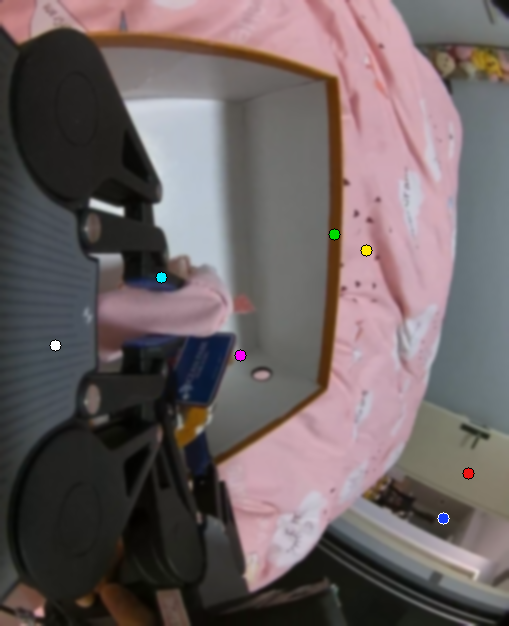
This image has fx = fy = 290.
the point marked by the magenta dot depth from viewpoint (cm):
35.0
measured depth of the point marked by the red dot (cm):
151.2
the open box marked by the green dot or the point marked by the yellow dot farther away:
point marked by the yellow dot
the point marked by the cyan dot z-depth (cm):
11.2
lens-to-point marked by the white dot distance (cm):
5.0
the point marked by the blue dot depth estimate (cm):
321.8
